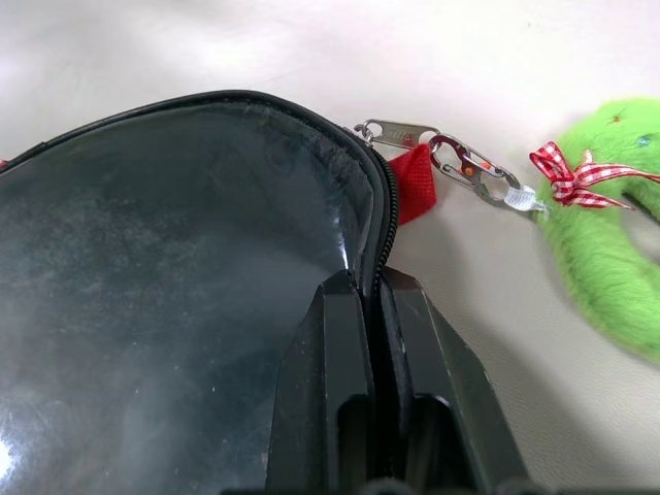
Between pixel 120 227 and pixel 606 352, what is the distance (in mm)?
149

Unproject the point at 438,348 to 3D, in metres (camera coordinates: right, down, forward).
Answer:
(0.019, 0.017, 0.067)

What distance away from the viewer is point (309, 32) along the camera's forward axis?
207 millimetres

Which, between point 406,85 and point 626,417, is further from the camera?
point 406,85

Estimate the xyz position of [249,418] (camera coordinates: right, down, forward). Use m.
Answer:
(-0.018, 0.040, 0.094)

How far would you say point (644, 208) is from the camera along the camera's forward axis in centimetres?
12.4

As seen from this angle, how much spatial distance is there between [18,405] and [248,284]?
0.07 meters

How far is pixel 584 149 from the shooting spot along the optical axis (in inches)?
4.69

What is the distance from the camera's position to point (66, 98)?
0.21 meters

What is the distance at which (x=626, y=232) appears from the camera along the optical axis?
121 mm

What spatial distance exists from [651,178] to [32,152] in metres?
0.21

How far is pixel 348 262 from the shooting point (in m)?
0.10

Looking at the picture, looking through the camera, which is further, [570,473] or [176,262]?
[176,262]

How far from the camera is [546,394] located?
4.02 inches

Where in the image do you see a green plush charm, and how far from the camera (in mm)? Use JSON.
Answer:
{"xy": [603, 232], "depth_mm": 104}

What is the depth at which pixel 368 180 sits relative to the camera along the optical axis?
0.10 m

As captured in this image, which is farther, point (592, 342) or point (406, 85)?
point (406, 85)

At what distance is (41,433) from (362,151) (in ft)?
0.37
